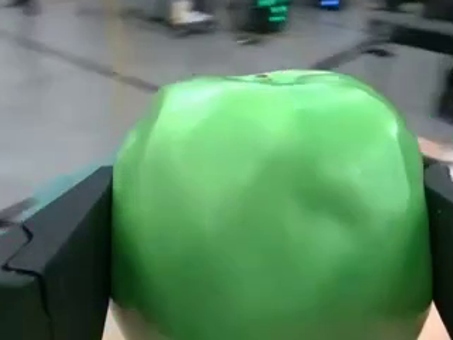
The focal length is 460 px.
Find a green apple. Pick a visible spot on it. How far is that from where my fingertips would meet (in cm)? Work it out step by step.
Where the fingertips would meet: at (272, 186), depth ≈ 11.0 cm
Green apple: at (271, 230), depth ≈ 8.3 cm
Ahead = object depth - fingertip depth = 8.3 - 11.0 = -2.7 cm
Right of the fingertips ≈ -0.2 cm
Down from the fingertips ≈ 0.3 cm
Distance = √(ahead² + right² + down²) = √((-2.7)² + (-0.2)² + 0.3²) = 2.7 cm
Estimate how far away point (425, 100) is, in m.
3.347
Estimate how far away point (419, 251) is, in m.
0.090
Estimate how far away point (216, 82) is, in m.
0.099
